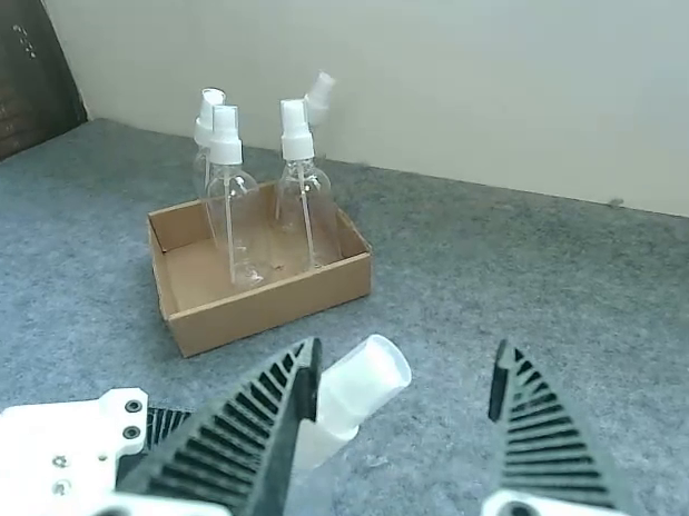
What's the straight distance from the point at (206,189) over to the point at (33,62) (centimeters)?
45.7cm
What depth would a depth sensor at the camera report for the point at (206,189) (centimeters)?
39.3cm
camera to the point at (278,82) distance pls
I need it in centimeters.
56.7cm
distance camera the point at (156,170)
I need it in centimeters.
61.3cm
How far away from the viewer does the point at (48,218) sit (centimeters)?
54.2cm
